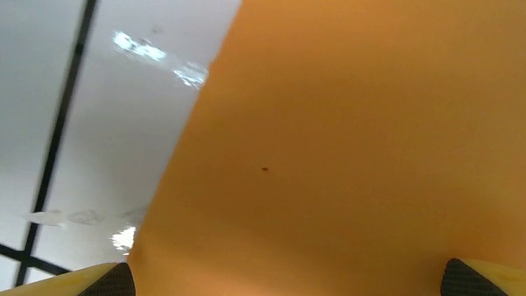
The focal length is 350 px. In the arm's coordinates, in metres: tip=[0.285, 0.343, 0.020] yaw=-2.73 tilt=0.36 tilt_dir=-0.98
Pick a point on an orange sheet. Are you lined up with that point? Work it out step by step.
Orange sheet: pixel (370, 139)
Spot straight below the gripper: (289, 261)
Gap right in the image ≈ 0.024 m
Gap up in the image ≈ 0.037 m
Image right, in the arm's axes = (cos(yaw), sin(yaw)) = (cos(-2.73), sin(-2.73)) = (-0.916, -0.400)
Image up, in the arm's axes = (-sin(yaw), cos(yaw)) = (0.400, -0.916)
Move = gap right × image right + gap up × image up = 0.024 × (-0.916, -0.400) + 0.037 × (0.400, -0.916) = (-0.007, -0.043) m
New position = tip + move = (0.285, 0.343) + (-0.007, -0.043) = (0.278, 0.300) m
Distance to move = √((-0.007)² + (-0.043)²) = 0.044 m
Lined up (within 0.02 m)? 0.044 ≥ 0.02, so no
